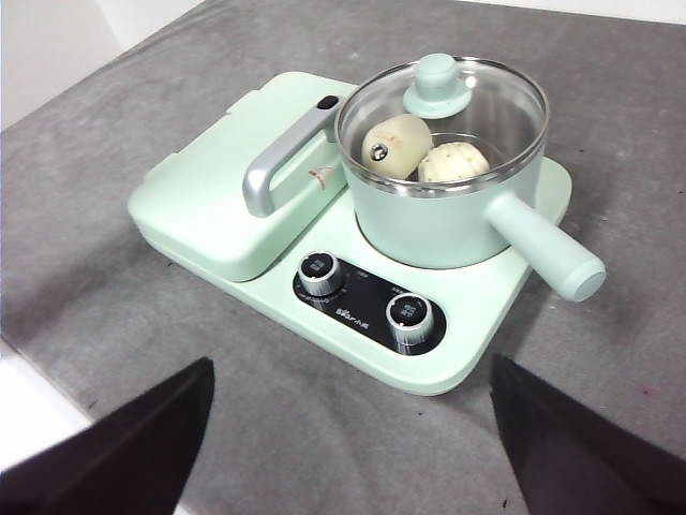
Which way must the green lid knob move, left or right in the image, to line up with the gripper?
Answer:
left
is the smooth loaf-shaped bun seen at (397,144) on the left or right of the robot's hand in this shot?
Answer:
right
